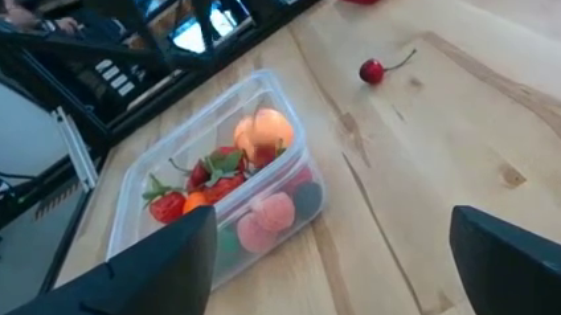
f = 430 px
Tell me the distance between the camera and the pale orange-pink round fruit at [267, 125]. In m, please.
0.375
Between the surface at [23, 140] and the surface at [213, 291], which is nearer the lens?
surface at [213, 291]
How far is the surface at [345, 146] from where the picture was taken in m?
0.358
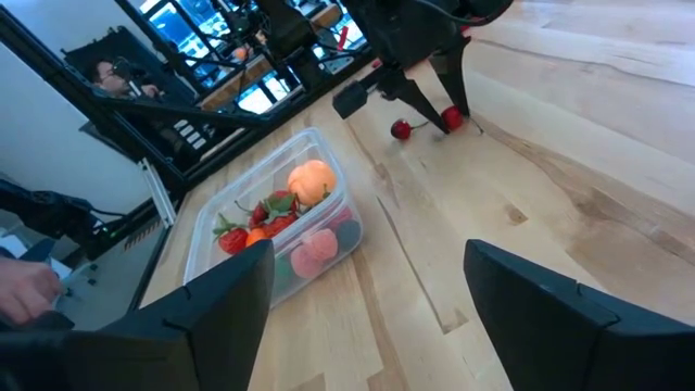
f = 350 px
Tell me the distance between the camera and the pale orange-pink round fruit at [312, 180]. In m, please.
0.370
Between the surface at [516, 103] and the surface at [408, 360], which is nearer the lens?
surface at [408, 360]
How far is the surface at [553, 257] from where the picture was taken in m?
0.213
